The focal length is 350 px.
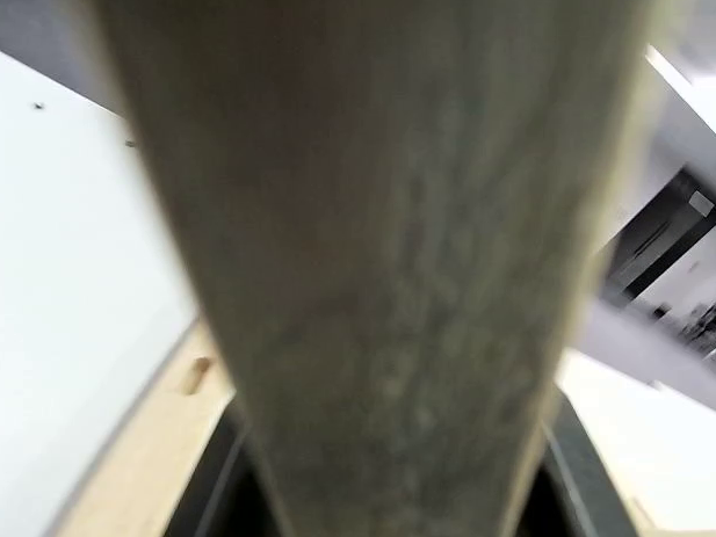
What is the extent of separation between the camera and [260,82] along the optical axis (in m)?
0.038

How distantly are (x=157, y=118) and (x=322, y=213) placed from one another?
2.0 centimetres

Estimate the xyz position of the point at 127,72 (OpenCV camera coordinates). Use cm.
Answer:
(-2.4, -2.0, 3.8)

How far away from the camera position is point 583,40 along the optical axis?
36 mm

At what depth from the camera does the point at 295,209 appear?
0.136ft

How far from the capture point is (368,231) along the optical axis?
1.65 inches

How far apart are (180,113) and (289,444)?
45 millimetres

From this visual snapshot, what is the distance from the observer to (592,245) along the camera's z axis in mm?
43

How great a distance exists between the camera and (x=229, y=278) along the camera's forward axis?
0.146 feet

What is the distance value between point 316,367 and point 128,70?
0.130ft

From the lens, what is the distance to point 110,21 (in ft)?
0.123

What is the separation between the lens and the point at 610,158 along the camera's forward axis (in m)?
0.039

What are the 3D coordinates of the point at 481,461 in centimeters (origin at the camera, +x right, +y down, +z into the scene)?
(1.9, 2.9, 5.1)

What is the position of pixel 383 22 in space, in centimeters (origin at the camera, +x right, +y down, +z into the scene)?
(0.3, -2.4, 3.6)

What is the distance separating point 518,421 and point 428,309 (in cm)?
2.3

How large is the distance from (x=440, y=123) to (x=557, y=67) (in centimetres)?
1.3

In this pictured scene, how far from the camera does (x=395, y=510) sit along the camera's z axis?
54 mm

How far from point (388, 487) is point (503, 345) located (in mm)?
29
